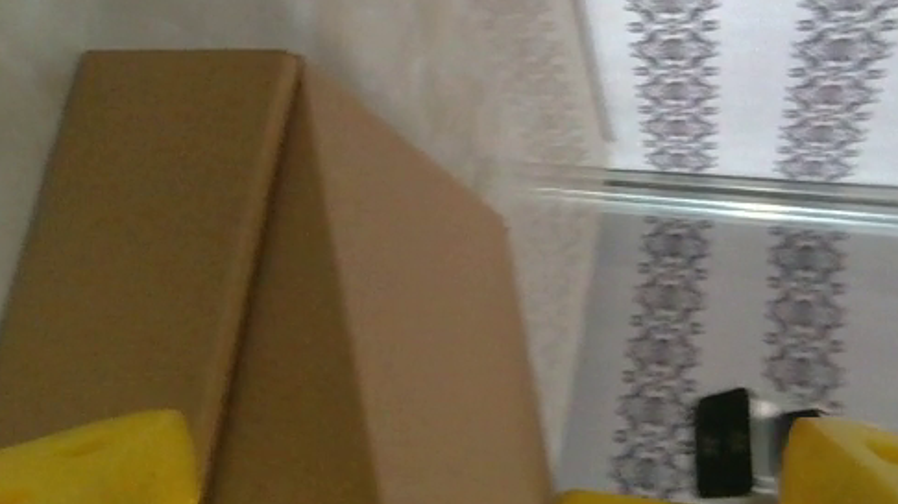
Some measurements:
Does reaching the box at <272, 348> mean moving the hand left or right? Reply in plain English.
That's left.
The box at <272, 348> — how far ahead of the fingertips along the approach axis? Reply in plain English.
3.2 cm.
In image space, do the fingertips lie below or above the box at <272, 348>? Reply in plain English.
In the picture, the fingertips are below the box at <272, 348>.
